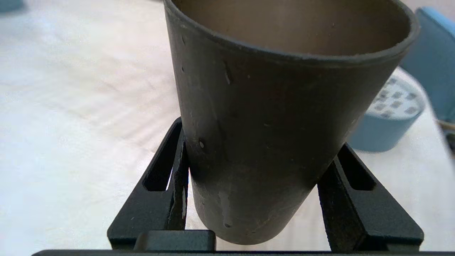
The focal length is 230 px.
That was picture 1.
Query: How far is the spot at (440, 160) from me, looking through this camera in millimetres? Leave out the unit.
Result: 280
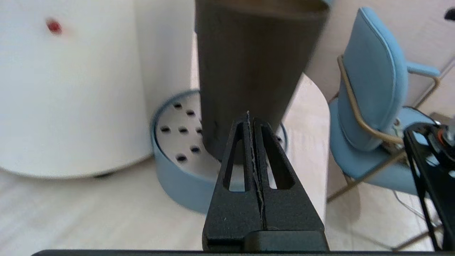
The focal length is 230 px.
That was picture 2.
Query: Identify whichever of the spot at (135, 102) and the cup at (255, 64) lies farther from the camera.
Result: spot at (135, 102)
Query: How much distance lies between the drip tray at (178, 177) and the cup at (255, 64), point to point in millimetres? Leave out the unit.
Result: 112
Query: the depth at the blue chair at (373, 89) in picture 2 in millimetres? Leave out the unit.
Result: 637
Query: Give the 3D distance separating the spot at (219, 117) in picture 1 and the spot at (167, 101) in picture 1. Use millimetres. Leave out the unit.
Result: 289
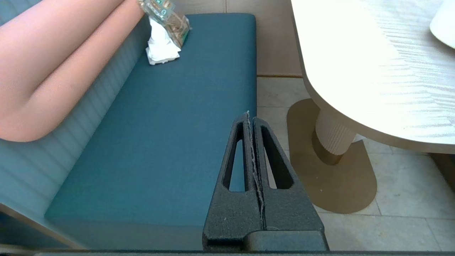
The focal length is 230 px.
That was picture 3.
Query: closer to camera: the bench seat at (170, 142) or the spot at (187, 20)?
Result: bench seat at (170, 142)
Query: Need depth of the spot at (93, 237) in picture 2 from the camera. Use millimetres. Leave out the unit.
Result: 187
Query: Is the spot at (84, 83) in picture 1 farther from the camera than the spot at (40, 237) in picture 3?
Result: no
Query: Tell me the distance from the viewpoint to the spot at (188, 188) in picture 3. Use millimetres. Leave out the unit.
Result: 613
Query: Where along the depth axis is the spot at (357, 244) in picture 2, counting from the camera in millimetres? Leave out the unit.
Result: 1010
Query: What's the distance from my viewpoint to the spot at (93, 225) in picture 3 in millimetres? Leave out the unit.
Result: 603
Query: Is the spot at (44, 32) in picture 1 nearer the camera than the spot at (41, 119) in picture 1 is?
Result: no
